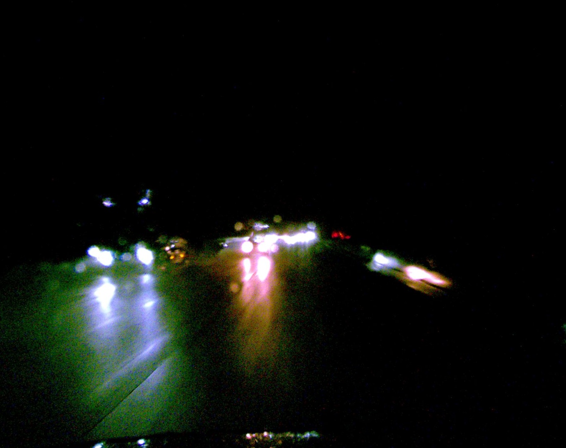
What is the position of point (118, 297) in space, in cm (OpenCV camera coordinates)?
(-468, 211, 1099)

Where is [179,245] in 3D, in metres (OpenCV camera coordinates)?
(-5.56, 1.17, 20.61)

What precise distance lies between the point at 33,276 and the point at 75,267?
12.0ft

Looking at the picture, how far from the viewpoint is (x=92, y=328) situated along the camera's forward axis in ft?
24.2

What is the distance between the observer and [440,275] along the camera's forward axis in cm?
830

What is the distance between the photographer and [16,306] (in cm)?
1025

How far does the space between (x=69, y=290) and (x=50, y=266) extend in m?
12.4

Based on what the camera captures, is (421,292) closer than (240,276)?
Yes

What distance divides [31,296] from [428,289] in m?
11.6

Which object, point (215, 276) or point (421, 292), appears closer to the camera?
point (421, 292)

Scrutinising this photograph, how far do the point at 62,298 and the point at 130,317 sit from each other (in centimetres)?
463

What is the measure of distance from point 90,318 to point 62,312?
1.35 meters

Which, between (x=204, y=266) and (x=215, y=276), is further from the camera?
(x=204, y=266)

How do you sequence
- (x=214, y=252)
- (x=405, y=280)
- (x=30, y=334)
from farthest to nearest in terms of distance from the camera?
1. (x=214, y=252)
2. (x=405, y=280)
3. (x=30, y=334)

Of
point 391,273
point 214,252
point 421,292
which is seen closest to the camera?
point 421,292

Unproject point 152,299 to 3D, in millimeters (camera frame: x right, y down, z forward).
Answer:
(-3470, 2037, 10245)

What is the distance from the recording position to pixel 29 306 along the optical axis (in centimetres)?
1008

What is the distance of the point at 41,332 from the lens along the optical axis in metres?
7.22

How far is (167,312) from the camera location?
8.61 meters

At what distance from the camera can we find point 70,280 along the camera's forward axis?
1622cm

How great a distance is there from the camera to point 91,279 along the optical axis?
1649 cm

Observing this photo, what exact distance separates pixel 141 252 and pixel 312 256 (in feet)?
40.1

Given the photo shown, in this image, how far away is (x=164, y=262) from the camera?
61.1ft
